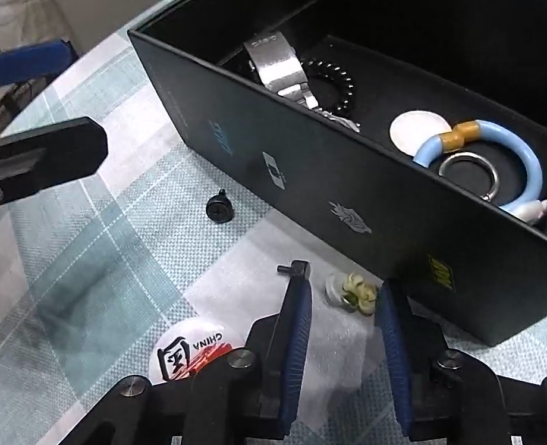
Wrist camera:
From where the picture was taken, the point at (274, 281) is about 14 cm away.
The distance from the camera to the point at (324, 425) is 11 cm.
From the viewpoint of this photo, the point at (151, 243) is 16 cm away.
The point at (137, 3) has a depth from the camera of 34 cm.
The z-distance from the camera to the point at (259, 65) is 15 cm.
